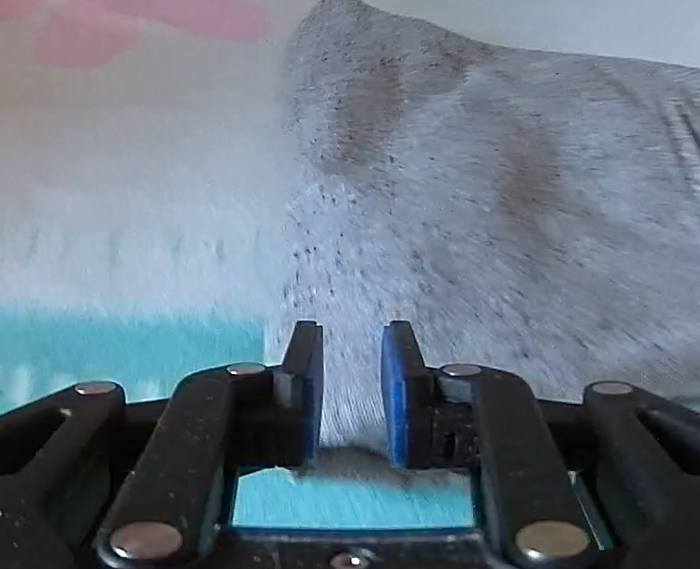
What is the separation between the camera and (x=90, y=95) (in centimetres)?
32.5

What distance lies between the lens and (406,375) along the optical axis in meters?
0.12

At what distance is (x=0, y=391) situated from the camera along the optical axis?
23.2 centimetres

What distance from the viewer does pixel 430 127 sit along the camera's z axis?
0.964ft

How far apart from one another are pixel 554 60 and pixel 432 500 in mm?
231

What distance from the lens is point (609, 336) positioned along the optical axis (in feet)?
0.77

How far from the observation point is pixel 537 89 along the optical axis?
0.32 m

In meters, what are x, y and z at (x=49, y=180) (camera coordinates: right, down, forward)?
(-0.136, -0.044, 0.288)

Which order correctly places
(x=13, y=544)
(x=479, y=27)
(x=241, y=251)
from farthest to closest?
(x=479, y=27) > (x=241, y=251) > (x=13, y=544)

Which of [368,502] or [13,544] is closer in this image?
[13,544]

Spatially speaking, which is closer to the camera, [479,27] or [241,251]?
[241,251]

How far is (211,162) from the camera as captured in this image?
11.55 inches

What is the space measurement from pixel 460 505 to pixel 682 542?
156mm

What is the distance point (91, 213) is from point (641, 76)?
274mm

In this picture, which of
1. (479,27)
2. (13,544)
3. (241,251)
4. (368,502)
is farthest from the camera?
(479,27)

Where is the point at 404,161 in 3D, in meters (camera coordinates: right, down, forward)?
(0.022, -0.051, 0.282)

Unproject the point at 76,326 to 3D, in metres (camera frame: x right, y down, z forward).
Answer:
(-0.104, 0.018, 0.248)

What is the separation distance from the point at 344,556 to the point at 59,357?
20.6 centimetres

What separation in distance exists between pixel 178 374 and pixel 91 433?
0.519 feet

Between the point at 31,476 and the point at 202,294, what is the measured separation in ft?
0.61

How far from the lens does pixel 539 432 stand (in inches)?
3.39

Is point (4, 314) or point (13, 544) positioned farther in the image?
point (4, 314)

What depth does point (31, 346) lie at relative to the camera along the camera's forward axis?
243 millimetres
